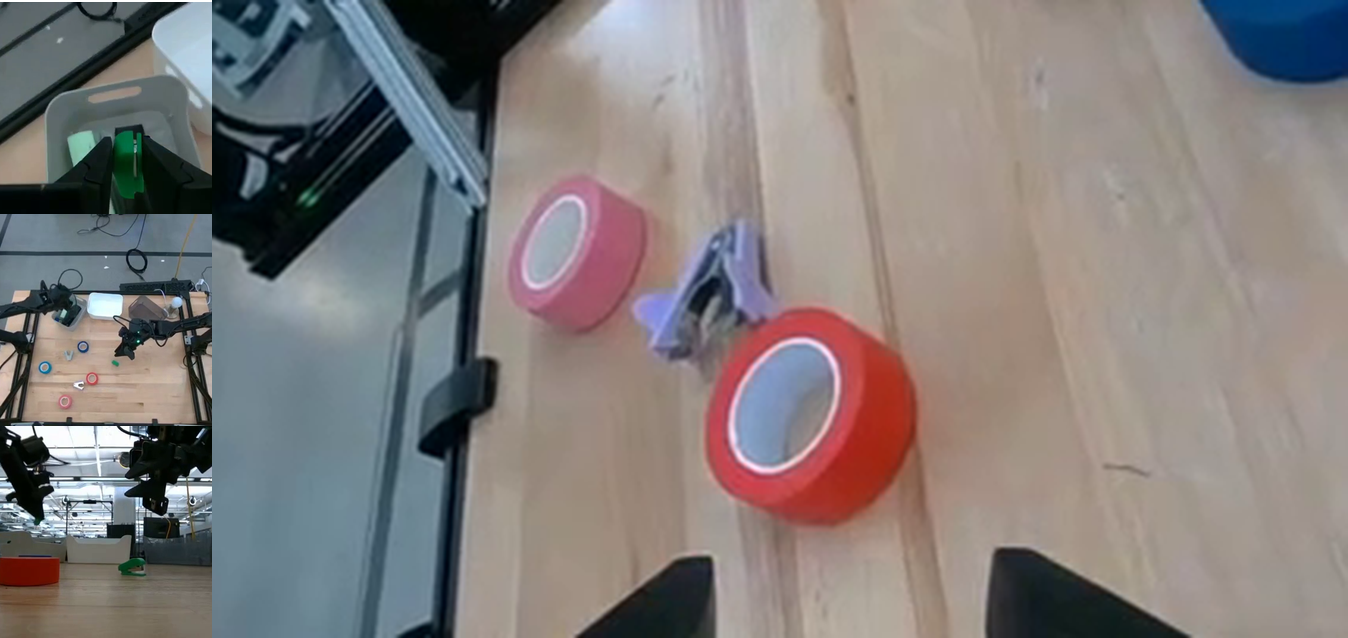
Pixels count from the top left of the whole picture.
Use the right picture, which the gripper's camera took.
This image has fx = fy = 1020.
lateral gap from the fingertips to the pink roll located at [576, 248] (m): 0.081 to the left
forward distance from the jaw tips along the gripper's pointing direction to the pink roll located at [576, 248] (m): 0.310
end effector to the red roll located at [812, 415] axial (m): 0.186
